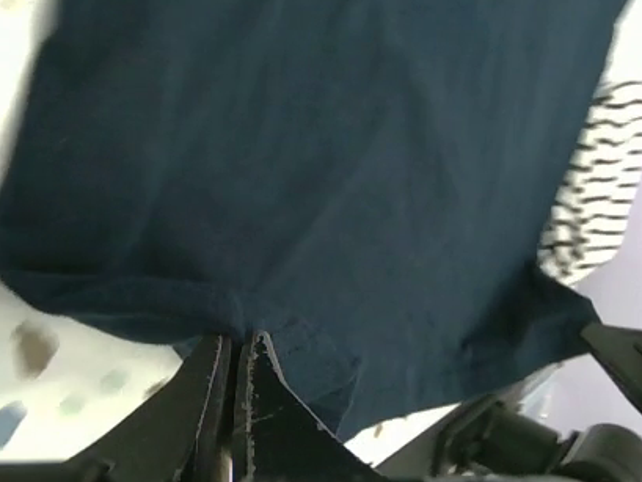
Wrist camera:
### Depth estimate for the point at (542, 231), please.
~531 millimetres.

### What is the Euclidean distance between the point at (358, 35) and the point at (331, 305)?
~125 millimetres.

### the point at (457, 377) further from lens than the point at (331, 305)
(yes/no)
Yes.

### which of the point at (2, 261) and the point at (358, 35) does the camera see from farther away
The point at (358, 35).

### The point at (369, 8) or the point at (548, 305): which one is nearer the camera?
The point at (369, 8).

